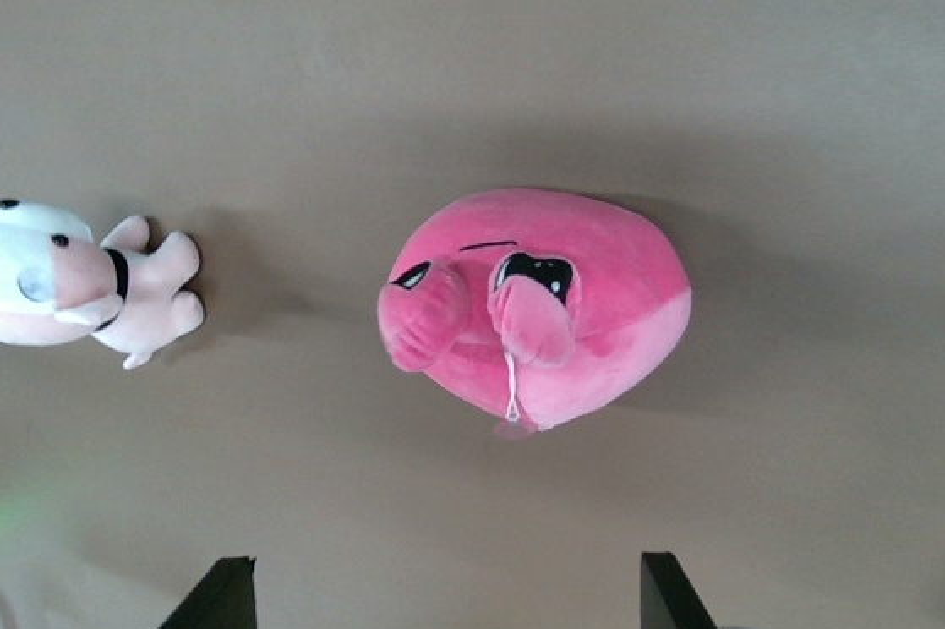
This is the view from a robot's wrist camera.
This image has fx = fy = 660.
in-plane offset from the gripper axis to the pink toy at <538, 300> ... 3 centimetres to the right, then 6 centimetres up
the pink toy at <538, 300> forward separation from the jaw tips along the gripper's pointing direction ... 13 centimetres
